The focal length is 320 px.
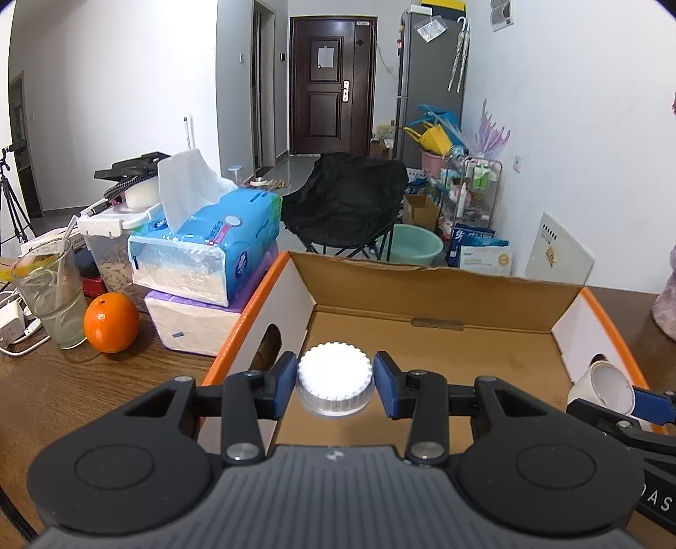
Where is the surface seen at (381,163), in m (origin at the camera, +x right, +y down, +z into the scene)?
(0.215, -0.567, 1.436)

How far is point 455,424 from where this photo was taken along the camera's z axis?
8.89 inches

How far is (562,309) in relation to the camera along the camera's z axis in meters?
0.289

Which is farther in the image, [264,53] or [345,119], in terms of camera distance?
[345,119]

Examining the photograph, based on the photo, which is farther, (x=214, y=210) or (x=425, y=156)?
(x=425, y=156)

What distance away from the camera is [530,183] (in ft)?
4.283

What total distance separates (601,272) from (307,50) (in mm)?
4337

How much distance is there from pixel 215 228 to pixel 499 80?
2.124 m

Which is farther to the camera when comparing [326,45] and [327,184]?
[326,45]

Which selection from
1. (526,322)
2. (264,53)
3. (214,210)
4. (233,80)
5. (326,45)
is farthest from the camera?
(326,45)

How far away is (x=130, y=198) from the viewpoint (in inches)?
10.62

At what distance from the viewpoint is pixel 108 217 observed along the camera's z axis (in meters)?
0.254

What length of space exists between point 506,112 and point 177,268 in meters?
1.970

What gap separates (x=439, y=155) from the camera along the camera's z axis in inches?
85.57

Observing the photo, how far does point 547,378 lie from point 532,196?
4.491 feet

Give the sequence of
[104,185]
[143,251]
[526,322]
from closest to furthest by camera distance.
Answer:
[143,251] → [526,322] → [104,185]

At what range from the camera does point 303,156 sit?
13.820 ft

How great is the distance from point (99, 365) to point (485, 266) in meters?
1.575

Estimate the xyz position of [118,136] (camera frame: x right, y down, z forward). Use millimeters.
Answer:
(-2008, -1337, 2169)

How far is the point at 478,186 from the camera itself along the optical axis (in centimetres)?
158.9

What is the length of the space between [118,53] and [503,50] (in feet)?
9.948

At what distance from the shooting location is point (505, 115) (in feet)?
4.920

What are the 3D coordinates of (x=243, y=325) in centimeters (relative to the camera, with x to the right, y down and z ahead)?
(-6.5, 3.1, 21.3)
